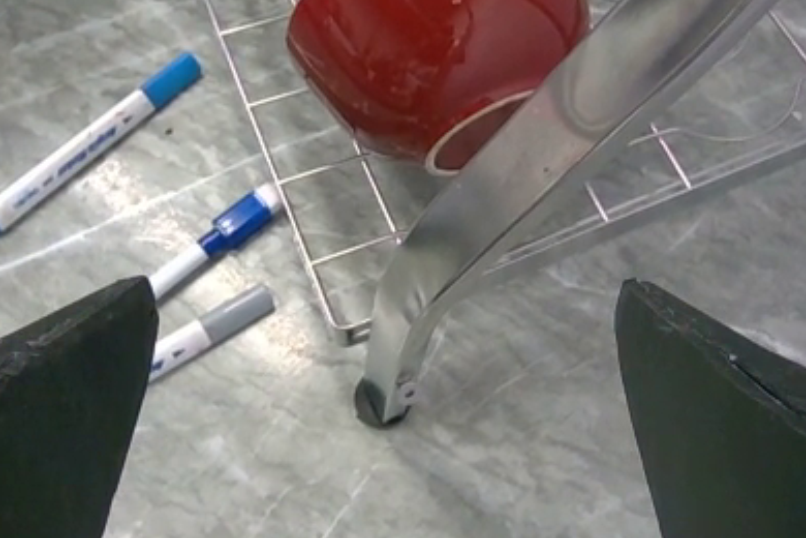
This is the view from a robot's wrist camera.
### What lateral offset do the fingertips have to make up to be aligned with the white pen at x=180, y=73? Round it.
It comes to 4 in left.

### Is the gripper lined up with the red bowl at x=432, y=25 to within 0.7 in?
No.

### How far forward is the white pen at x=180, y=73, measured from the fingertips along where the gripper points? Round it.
Close to 8 in.

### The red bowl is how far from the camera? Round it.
10 in.

